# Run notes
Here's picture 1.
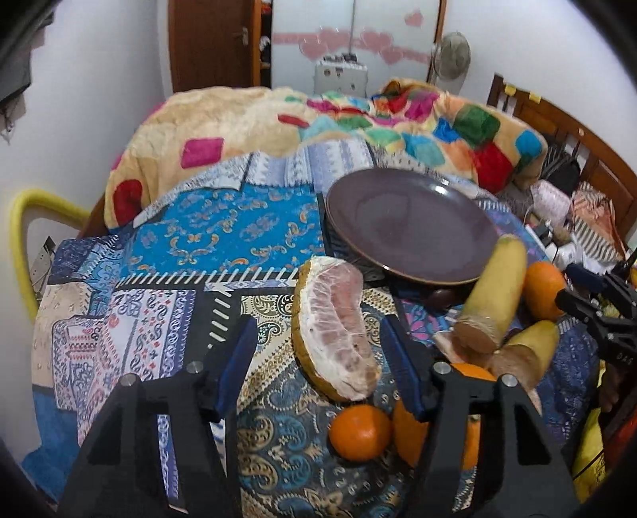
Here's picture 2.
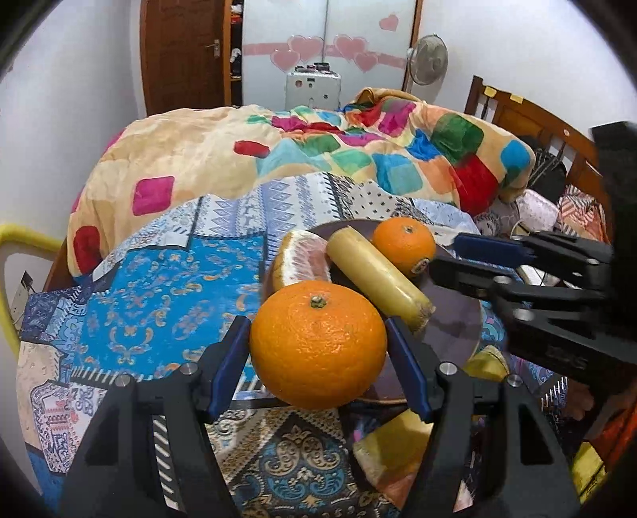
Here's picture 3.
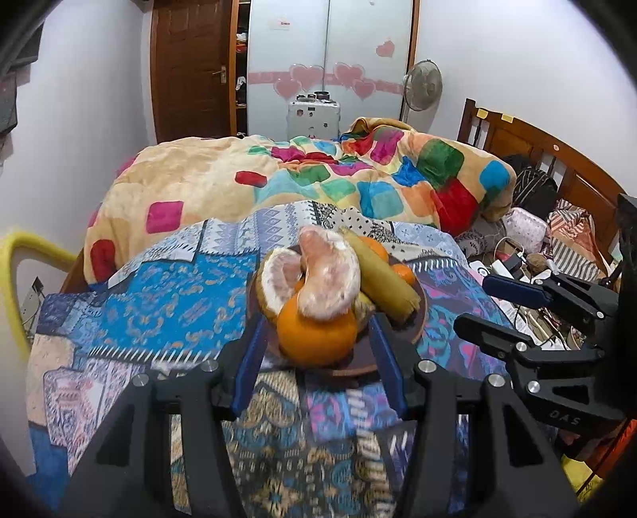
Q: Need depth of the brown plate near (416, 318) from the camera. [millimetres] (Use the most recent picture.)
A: Approx. 235 mm.
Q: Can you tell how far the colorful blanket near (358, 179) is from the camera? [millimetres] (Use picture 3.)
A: Approx. 609 mm.
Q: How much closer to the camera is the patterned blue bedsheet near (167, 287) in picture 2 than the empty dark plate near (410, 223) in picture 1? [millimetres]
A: 45 mm.
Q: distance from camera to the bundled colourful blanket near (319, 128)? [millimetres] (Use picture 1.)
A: Approx. 457 mm.
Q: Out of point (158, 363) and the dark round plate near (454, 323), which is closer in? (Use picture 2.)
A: Point (158, 363).
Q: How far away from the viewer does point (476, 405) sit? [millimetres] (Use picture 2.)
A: Approx. 57 mm.
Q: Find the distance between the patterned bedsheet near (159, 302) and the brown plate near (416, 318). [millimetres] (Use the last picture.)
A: Approx. 297 mm.
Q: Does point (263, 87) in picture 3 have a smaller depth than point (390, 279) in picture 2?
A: No.
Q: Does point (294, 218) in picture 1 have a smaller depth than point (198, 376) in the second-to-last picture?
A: No.
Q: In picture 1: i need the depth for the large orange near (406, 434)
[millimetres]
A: Approx. 89 mm.
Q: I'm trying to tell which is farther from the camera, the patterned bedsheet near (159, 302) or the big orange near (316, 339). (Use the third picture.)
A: The patterned bedsheet.
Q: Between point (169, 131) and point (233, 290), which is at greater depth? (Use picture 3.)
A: Point (169, 131).
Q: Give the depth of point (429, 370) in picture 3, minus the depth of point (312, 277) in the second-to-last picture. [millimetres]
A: -127 mm.
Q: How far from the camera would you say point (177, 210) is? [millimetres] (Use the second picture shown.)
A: Approx. 346 mm.
